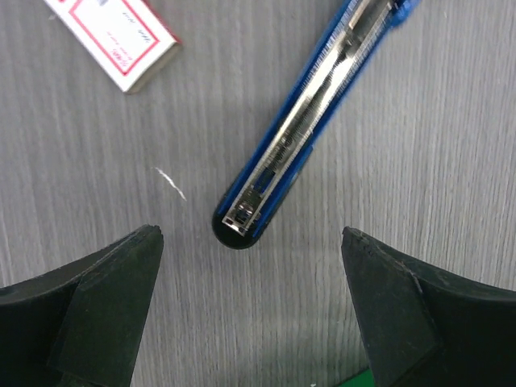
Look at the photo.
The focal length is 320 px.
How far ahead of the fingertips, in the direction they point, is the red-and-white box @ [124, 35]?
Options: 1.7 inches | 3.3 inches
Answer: 3.3 inches
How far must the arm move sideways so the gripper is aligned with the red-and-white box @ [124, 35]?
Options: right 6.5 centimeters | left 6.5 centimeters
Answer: left 6.5 centimeters
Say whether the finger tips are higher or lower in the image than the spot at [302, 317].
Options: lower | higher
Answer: higher
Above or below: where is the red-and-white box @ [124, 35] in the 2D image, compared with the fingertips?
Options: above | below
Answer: above
